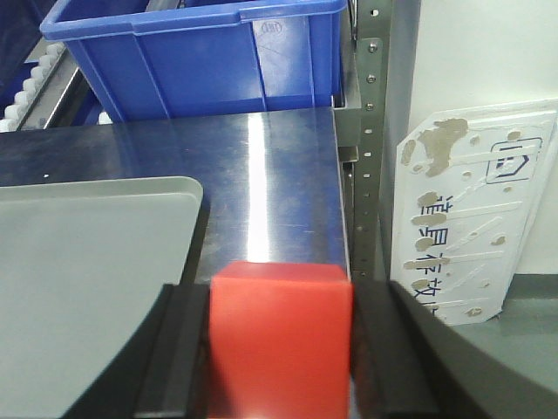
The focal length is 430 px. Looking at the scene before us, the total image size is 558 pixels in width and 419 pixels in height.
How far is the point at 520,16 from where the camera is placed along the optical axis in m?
0.723

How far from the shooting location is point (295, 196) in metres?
0.447

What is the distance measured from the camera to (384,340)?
0.092 metres

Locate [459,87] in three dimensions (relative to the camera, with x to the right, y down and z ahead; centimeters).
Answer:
(33.3, -19.8, 80.9)

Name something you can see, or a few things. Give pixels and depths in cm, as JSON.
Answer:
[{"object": "red block", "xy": [280, 336], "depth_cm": 10.0}, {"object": "perforated steel post", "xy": [374, 132], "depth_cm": 77.6}, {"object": "white panel", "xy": [470, 210], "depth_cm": 95.1}]

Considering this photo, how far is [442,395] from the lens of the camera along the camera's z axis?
76 mm

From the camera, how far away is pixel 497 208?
0.950 m

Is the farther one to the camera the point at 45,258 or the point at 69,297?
the point at 45,258

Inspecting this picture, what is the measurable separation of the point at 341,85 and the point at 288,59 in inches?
4.87

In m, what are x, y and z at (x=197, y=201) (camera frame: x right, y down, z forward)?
(-0.085, 0.007, 0.453)

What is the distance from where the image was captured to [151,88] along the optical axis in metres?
0.568

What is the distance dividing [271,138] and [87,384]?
323 mm

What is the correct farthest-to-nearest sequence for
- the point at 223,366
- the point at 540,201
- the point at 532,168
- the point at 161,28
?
the point at 540,201
the point at 532,168
the point at 161,28
the point at 223,366

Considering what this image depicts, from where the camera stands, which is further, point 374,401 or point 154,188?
point 154,188

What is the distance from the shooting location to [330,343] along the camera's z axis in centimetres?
9.9

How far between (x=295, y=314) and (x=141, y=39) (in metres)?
0.490

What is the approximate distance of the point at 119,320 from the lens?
0.358 m

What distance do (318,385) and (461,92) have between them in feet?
2.696
